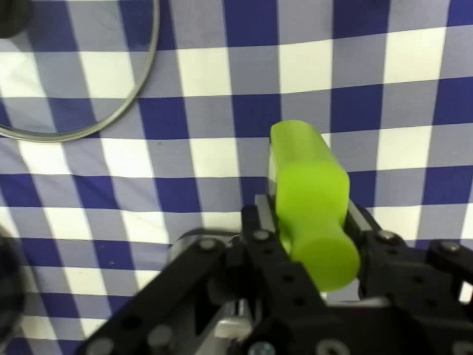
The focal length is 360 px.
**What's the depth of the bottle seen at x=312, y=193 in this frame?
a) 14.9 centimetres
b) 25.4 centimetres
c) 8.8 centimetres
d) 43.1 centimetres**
a

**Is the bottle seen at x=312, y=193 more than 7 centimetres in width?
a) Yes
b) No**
b

